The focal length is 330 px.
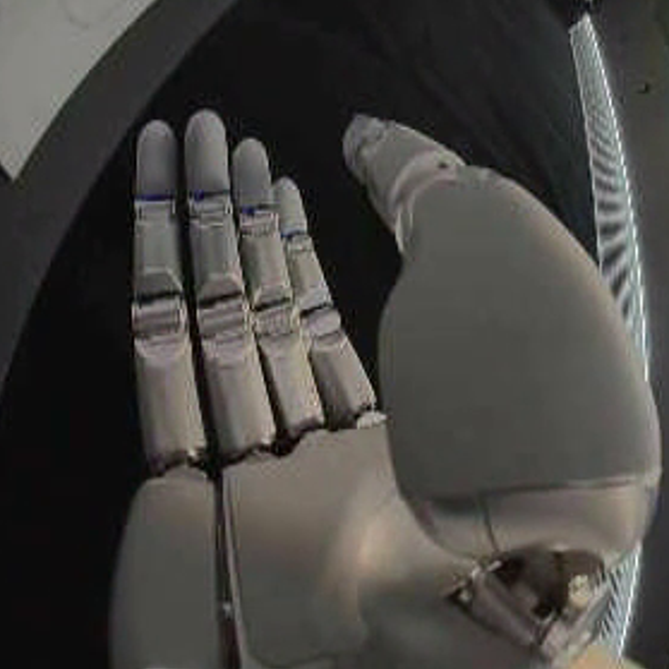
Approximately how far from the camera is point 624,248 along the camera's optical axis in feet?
4.347

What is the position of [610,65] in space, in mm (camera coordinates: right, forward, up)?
(2029, 1414, 1496)

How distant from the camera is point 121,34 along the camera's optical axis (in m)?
0.145

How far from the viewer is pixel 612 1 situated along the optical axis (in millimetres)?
1320

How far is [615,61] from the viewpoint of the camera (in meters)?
1.368

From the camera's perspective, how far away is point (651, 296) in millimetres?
1158

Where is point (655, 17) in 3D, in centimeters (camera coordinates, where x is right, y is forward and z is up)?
(222.9, 99.1, 164.4)

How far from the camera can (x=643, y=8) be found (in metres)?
1.067

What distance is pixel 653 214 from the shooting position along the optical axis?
1.157 m

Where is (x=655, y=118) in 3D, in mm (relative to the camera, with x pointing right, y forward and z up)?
(1953, 1108, 941)

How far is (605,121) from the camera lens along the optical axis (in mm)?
1477

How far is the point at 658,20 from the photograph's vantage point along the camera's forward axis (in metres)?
0.975

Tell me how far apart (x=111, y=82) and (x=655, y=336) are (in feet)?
6.580
